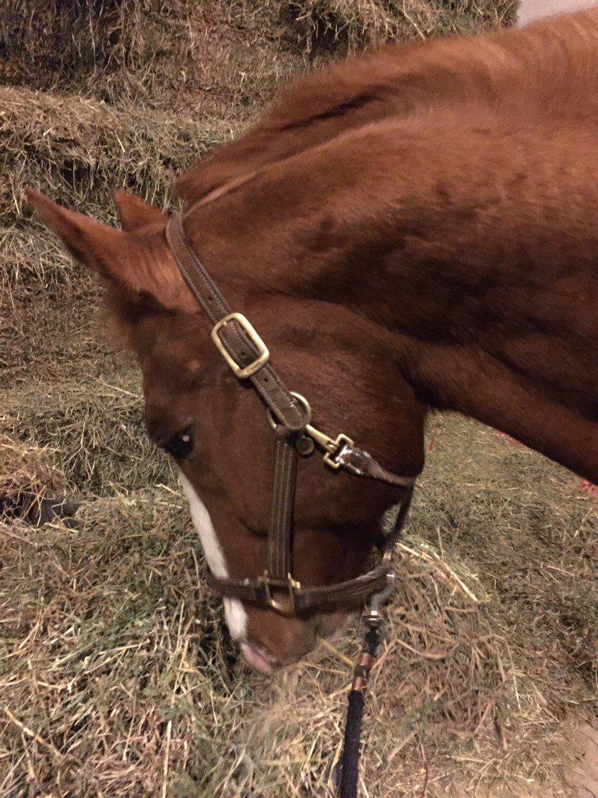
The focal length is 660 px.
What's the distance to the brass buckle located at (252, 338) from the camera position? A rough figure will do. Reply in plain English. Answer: The distance from the camera to the brass buckle located at (252, 338) comes out to 66 cm.
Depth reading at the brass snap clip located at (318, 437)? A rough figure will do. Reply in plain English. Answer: The z-distance from the camera to the brass snap clip located at (318, 437) is 68 cm.
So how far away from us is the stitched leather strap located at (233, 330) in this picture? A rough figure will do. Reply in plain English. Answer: From the viewpoint of this photo, the stitched leather strap located at (233, 330) is 66 cm away.
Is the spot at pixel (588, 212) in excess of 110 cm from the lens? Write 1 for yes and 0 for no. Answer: 0
